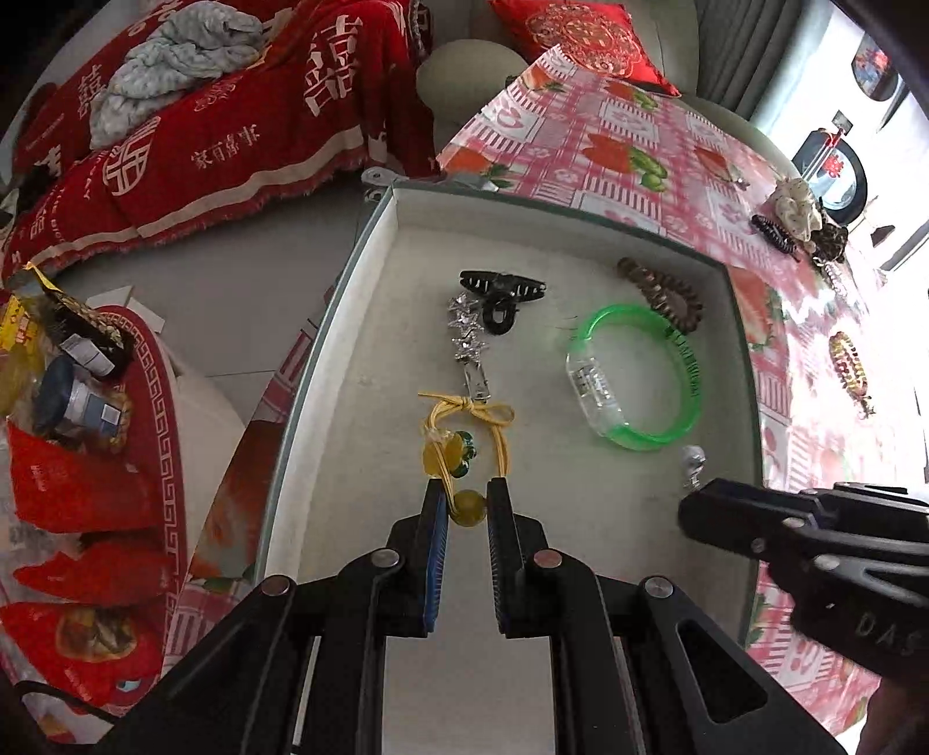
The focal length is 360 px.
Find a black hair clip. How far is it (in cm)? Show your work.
Position in the image: (501, 292)
Endpoints: (496, 334), (504, 273)
Apparent size = √((504 − 496)² + (334 − 273)²) = 62 px
True size ≈ 3.1 cm
Distance from the camera = focal length × true size ÷ apparent size = 360 × 3.1 ÷ 62 = 18.0 cm
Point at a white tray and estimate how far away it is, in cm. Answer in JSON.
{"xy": [465, 687], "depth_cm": 11.9}
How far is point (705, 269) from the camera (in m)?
0.179
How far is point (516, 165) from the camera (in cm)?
24.2
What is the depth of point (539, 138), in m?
0.260
